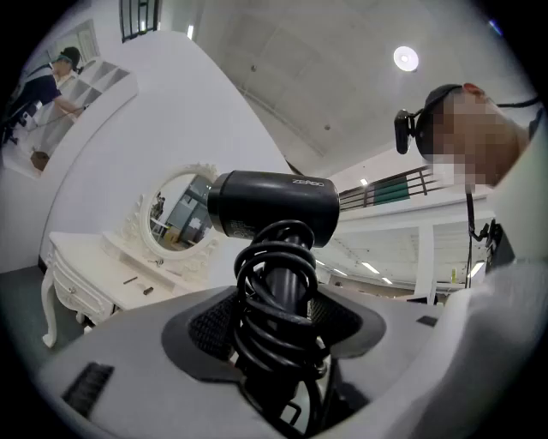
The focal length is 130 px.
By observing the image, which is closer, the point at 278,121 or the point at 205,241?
the point at 205,241

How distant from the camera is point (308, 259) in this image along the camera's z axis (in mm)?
104

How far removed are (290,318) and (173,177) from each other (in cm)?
104.2

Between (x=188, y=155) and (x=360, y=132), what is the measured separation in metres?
4.556

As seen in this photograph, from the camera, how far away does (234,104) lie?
1.013 m

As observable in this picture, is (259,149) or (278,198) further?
(259,149)

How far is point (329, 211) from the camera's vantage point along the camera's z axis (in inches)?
4.63

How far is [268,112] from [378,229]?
16.575 ft

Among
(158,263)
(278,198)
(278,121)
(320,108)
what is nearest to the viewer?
(278,198)

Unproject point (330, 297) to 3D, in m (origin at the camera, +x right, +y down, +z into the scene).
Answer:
(0.040, 0.057, 0.080)

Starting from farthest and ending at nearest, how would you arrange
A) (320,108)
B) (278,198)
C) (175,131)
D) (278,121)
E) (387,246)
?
(278,121)
(320,108)
(387,246)
(175,131)
(278,198)

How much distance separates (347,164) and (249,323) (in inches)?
205.17

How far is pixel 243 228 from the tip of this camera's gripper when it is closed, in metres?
0.061

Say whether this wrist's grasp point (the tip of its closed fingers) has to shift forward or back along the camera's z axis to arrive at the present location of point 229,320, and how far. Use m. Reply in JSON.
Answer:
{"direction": "back", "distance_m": 0.021}

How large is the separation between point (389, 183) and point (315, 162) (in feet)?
10.991

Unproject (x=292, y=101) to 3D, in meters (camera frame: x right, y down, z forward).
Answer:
(0.563, -3.809, 3.293)

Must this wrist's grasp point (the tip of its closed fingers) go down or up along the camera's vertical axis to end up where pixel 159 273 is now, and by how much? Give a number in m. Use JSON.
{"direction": "down", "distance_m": 0.246}

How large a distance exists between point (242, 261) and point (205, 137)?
45.88 inches

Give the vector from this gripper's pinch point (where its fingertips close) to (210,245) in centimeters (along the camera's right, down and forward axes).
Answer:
(-43.9, 12.2, 68.8)

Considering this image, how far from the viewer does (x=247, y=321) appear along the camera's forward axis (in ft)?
0.295

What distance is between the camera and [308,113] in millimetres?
3438

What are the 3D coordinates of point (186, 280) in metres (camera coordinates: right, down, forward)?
(-0.550, 0.382, 0.663)

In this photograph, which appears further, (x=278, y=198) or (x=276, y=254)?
(x=278, y=198)

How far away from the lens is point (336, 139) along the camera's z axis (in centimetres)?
374.9

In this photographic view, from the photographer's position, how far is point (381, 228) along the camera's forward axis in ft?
6.480

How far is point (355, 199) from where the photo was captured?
292.8 cm

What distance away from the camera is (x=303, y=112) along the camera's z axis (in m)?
3.491
